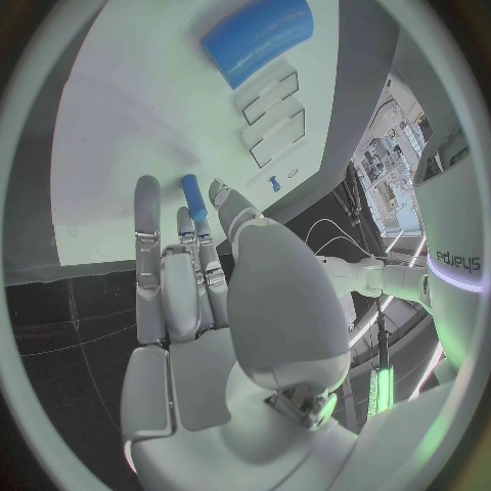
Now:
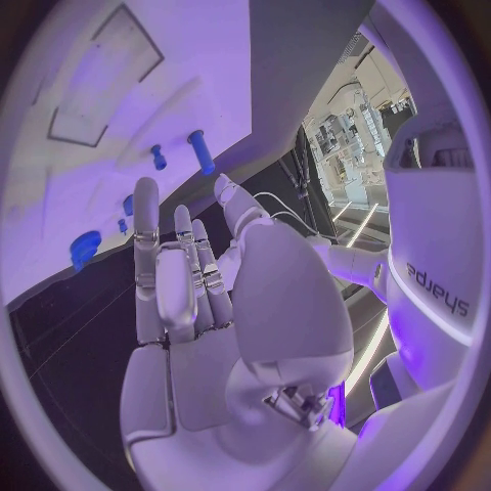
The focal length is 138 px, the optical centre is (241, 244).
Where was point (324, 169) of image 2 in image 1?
[374, 197]
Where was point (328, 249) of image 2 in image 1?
[382, 269]
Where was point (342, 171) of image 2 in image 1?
[391, 197]
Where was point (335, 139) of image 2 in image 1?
[381, 163]
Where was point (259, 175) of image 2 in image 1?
[316, 205]
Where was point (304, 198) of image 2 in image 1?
[356, 225]
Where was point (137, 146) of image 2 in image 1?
[262, 174]
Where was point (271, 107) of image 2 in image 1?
[333, 151]
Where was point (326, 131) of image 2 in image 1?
[371, 156]
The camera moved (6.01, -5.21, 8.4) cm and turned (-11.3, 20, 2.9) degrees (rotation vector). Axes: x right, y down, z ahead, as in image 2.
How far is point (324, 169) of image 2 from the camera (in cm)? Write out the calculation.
In image 1: (374, 197)
Lens distortion: too large to triangulate
Depth by eye: about 303.5 cm
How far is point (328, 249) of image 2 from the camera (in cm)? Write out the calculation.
In image 1: (382, 269)
Lens distortion: too large to triangulate
Depth by eye: about 41.7 cm
